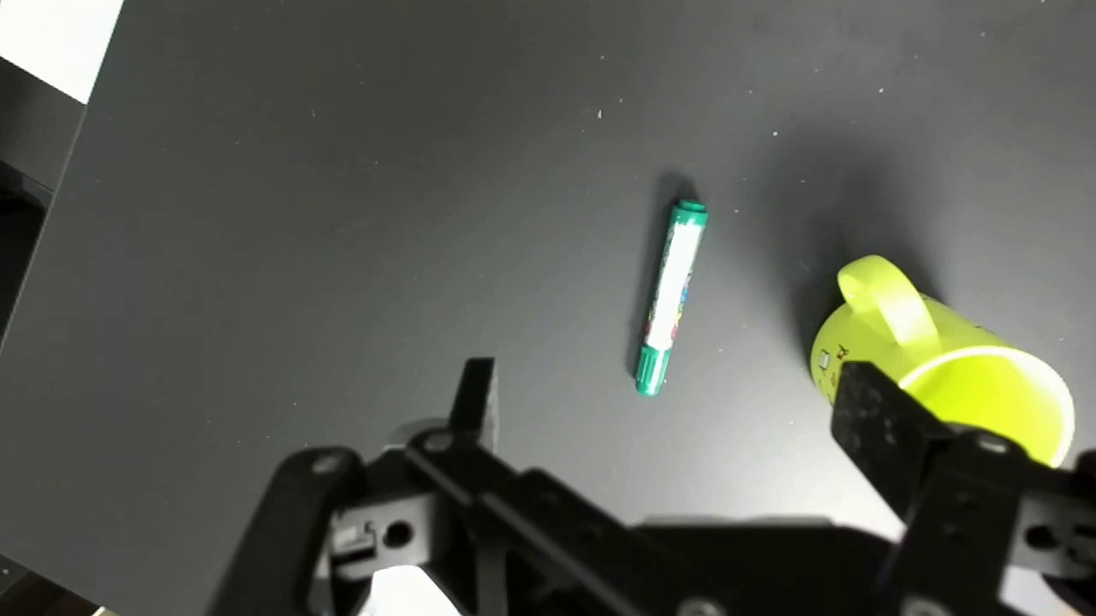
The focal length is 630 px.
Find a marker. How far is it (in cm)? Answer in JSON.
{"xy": [672, 287], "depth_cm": 35.3}
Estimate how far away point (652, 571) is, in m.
0.08
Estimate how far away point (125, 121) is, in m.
0.37
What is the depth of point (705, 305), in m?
0.37
